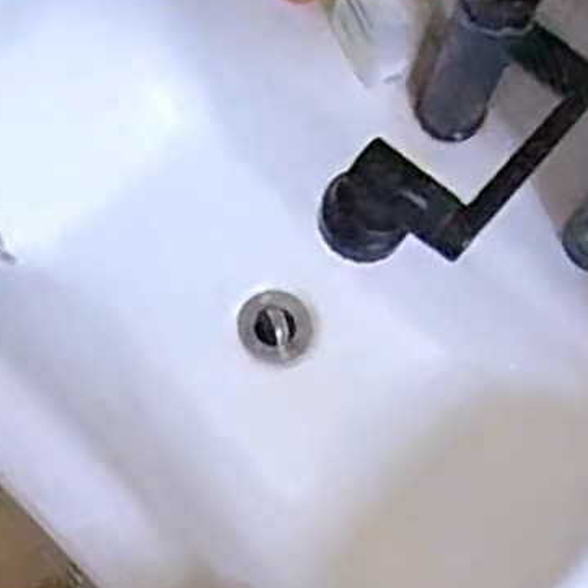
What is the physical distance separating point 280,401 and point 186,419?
0.081 metres

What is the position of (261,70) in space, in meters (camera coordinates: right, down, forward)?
(-0.026, -0.173, 0.832)

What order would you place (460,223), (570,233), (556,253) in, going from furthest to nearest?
(556,253)
(570,233)
(460,223)

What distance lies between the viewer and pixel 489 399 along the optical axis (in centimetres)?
85.7

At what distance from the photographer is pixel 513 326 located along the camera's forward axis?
0.845m

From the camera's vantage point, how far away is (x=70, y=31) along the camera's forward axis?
2.652 ft

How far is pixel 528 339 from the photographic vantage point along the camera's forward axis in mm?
843

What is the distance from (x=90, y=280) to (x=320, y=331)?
0.636 ft

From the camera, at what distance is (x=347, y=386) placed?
88.4 cm

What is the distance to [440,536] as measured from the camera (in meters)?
0.858

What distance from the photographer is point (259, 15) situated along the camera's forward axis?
81.6 cm

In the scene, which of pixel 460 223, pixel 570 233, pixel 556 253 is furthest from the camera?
pixel 556 253

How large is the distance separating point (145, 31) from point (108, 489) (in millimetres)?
375

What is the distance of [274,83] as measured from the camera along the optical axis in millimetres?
833

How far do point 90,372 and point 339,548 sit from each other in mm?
254

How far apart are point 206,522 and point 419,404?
205 millimetres

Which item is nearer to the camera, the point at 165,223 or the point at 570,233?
the point at 570,233

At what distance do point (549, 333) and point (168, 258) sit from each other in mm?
309

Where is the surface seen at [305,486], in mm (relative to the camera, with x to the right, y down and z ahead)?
(9, 162, 889)

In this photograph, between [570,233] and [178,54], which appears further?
[178,54]

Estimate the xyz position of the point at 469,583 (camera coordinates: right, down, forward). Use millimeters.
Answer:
(139, 230, 843)

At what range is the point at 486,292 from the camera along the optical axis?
33.30 inches

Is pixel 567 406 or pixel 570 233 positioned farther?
pixel 567 406
